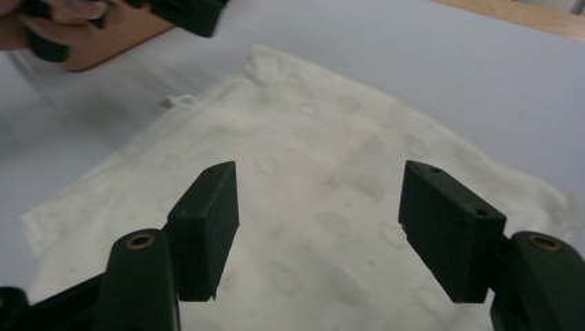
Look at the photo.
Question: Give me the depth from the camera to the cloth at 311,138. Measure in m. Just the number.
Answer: 0.229

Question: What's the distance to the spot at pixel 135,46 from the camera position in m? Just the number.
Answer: 0.348

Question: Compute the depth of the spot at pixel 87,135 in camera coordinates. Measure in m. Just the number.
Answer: 0.262

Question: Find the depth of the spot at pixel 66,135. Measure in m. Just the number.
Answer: 0.264

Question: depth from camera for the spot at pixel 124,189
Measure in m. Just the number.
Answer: 0.219

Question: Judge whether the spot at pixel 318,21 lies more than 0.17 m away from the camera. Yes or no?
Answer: yes

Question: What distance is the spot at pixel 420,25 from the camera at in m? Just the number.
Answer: 0.326

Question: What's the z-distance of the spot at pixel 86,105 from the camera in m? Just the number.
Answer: 0.289

